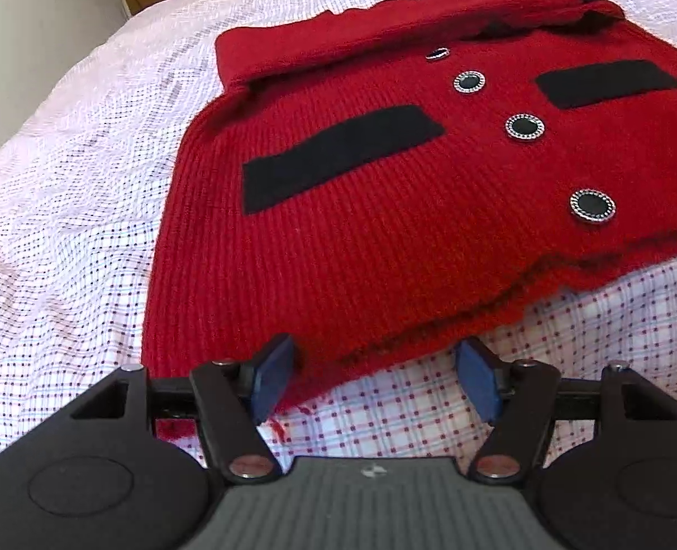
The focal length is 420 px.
The z-distance from the camera to the small red knit cardigan near column 409, row 206 is 189 millimeters.
Of the point at column 491, row 114 and the pink checked sheet near column 42, row 162, the one with the larger depth is the pink checked sheet near column 42, row 162.
Measured from the camera, the point at column 401, row 434 is 141 millimeters away.
Of the two, the point at column 306, row 154 and the point at column 559, row 258, the farther is the point at column 306, row 154.
The point at column 396, row 316 sits 154 millimeters from the camera.
Between the point at column 505, row 79 and the point at column 508, row 12, the one that lies farther from the camera is the point at column 508, row 12.
